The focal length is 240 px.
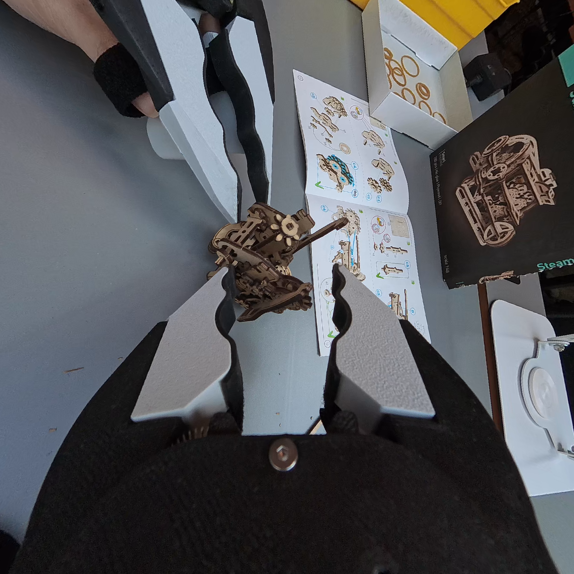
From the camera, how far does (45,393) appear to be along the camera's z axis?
0.130m

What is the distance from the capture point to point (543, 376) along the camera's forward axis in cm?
31.9

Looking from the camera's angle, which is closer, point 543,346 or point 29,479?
point 29,479

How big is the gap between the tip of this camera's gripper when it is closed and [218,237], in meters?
0.046

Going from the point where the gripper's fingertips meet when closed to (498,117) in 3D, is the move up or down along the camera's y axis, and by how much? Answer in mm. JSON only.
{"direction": "up", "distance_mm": 173}

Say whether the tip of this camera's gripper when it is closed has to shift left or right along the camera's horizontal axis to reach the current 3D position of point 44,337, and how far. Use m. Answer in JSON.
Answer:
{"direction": "left", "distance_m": 0.134}

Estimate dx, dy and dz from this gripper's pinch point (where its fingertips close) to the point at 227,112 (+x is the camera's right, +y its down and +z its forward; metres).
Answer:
(-0.037, -0.100, 0.003)

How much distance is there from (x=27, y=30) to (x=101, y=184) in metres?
0.116

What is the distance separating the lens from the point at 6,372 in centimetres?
12.5

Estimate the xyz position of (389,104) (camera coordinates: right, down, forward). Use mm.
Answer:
(122, -217, 287)

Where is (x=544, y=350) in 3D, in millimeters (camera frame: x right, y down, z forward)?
(368, 90, 343)

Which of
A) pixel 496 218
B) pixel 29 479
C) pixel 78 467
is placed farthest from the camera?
pixel 496 218

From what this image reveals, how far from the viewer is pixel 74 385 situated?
0.444ft

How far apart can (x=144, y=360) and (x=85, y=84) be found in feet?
0.711

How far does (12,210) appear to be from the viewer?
140 mm

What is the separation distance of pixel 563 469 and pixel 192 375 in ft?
1.604

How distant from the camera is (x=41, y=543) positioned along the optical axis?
4.2cm

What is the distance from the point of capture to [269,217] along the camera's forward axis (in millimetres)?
148

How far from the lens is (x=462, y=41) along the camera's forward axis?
1.227ft

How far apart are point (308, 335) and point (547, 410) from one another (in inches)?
13.89

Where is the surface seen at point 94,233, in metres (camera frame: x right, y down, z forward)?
(-0.124, -0.034, 0.155)

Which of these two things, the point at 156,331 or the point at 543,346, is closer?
the point at 156,331

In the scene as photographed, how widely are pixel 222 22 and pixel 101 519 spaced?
21.0 cm

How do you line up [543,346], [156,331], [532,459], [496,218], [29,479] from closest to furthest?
1. [156,331]
2. [29,479]
3. [496,218]
4. [532,459]
5. [543,346]

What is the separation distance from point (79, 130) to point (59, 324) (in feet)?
0.430

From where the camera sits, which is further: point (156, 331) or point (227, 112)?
point (227, 112)

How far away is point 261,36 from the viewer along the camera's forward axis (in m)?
0.142
